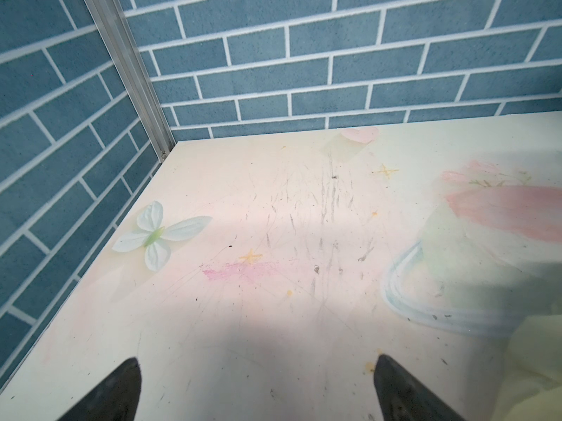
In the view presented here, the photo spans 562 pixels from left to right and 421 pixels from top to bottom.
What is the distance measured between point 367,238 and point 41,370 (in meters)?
0.302

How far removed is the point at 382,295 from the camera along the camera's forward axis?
197 mm

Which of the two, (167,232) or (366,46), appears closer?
(167,232)

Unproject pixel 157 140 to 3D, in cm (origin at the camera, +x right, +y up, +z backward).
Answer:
(-23.6, 12.2, -43.4)

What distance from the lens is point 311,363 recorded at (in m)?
0.163

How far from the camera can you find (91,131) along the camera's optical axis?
334 mm

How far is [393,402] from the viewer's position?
8.1 centimetres

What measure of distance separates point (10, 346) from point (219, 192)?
279 millimetres

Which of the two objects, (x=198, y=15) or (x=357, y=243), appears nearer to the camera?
(x=357, y=243)

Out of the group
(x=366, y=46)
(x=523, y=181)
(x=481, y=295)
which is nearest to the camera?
(x=481, y=295)

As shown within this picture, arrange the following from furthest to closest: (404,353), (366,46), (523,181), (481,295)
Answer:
(366,46) > (523,181) > (481,295) > (404,353)

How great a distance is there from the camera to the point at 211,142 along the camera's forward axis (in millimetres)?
399

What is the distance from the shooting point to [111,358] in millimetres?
168

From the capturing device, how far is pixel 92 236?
328 millimetres

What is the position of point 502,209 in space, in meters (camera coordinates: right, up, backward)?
(0.214, -0.001, -0.257)

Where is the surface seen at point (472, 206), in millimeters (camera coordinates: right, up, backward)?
(191, 3, -262)

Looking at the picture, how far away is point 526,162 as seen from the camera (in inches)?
12.07

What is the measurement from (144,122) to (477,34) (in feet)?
1.633

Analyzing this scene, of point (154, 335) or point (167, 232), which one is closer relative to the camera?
point (154, 335)

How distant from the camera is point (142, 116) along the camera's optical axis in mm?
409

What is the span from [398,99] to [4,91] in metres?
0.501

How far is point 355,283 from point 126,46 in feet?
1.418

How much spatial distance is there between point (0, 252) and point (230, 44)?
370 millimetres
